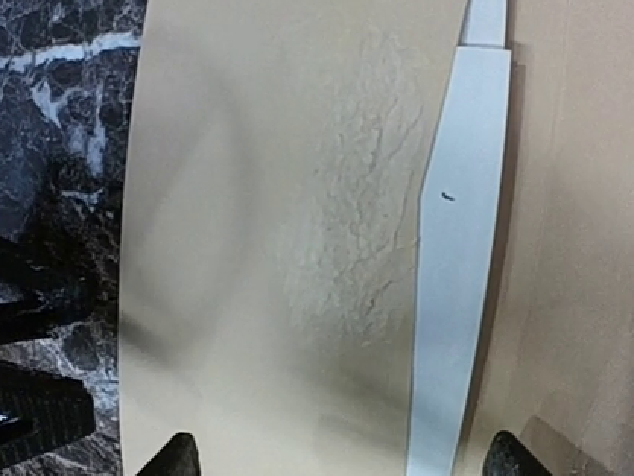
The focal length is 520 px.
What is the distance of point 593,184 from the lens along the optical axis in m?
0.102

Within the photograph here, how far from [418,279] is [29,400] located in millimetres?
94

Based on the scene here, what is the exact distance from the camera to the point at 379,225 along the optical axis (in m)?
0.117

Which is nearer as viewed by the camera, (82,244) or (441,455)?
(441,455)

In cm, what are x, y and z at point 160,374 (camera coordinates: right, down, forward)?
(-4.6, 4.1, 14.7)

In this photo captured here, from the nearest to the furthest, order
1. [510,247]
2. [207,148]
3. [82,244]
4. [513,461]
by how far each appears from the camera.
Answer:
[513,461], [510,247], [207,148], [82,244]

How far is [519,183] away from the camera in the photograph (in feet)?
0.349

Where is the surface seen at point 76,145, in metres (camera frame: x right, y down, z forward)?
(-0.075, -0.028, 0.149)

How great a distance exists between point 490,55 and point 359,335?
7.1 centimetres

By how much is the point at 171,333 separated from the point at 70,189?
56mm

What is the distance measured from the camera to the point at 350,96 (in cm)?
11.6

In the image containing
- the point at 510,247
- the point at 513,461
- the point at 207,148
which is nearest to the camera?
the point at 513,461

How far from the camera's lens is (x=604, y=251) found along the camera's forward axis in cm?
10.3

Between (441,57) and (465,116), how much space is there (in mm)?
14

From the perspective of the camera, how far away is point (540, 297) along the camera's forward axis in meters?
0.109

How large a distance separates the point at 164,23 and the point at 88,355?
0.107 m

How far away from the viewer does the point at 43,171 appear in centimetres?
15.5

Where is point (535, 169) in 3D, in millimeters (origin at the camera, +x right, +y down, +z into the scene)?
(47, -14, 105)

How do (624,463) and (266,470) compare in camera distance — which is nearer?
(624,463)

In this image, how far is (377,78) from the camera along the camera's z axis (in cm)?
11.3

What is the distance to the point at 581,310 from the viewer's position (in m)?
0.106

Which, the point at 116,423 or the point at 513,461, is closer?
the point at 513,461

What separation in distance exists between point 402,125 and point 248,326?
0.064m
